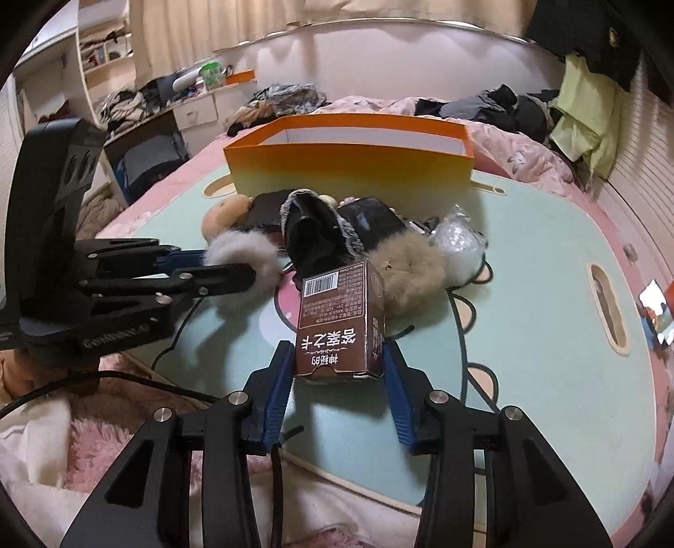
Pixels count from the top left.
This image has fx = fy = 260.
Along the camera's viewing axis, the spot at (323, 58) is 105.3 cm out.
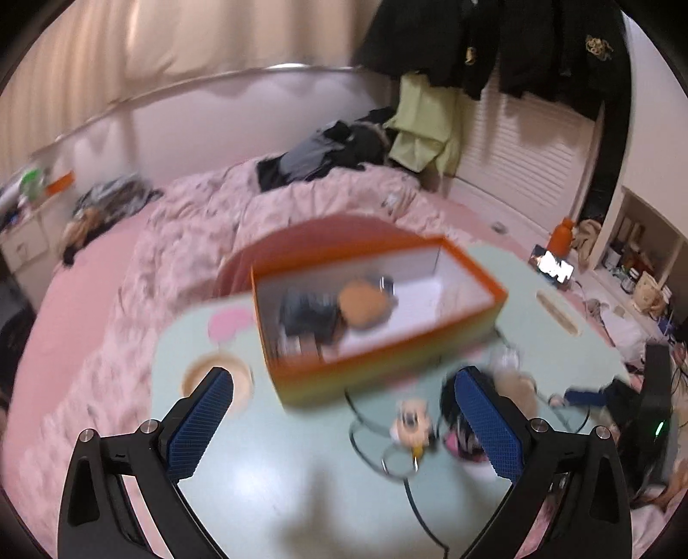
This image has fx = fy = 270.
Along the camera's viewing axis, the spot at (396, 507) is 14.5 cm out.
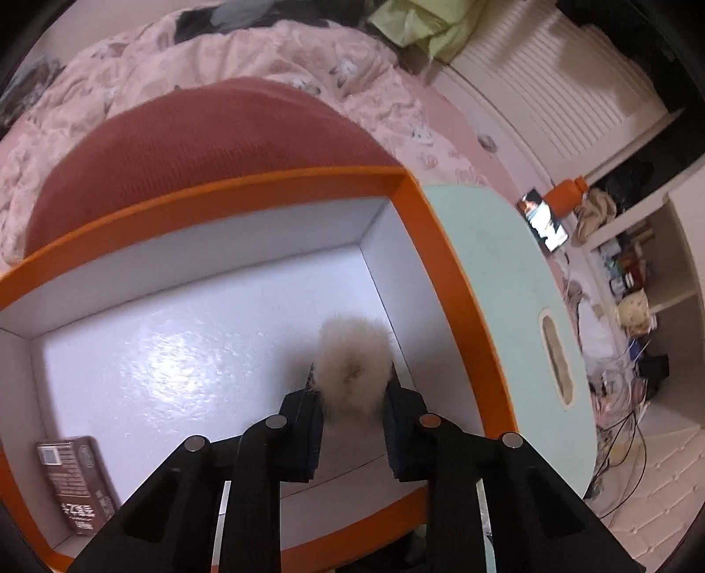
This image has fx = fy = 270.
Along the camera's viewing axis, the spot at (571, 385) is 20.3 cm out.
